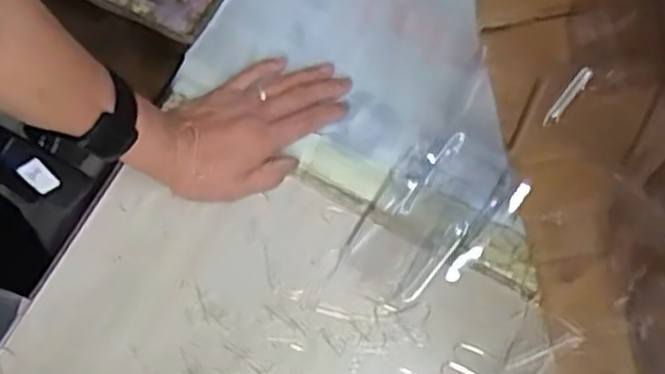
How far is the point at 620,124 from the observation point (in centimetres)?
60.2

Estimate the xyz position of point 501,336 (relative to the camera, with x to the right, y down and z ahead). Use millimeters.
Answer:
(127, 112, 579)

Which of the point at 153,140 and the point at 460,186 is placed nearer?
the point at 153,140

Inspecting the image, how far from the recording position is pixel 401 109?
61.5 cm

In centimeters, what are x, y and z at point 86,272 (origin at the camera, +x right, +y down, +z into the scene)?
(-18.7, 6.5, 57.5)

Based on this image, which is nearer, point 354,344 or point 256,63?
point 354,344

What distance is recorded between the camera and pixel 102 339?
0.56 meters

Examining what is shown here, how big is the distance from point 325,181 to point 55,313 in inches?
8.97

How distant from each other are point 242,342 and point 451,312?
0.16 metres

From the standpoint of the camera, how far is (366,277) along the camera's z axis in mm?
583

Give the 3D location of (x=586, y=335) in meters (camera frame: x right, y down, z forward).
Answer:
(0.188, 0.110, 0.572)

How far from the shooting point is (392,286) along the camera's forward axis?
0.58m

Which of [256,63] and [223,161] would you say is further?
[256,63]

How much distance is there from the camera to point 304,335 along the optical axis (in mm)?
571

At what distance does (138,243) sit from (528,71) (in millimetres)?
343

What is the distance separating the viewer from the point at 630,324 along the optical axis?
1.865 feet

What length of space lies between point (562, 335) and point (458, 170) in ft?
0.48

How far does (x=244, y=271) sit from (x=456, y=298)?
16.2 centimetres

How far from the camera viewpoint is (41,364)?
1.831 ft

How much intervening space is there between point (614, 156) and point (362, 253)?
0.21 m

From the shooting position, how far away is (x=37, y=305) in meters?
0.57
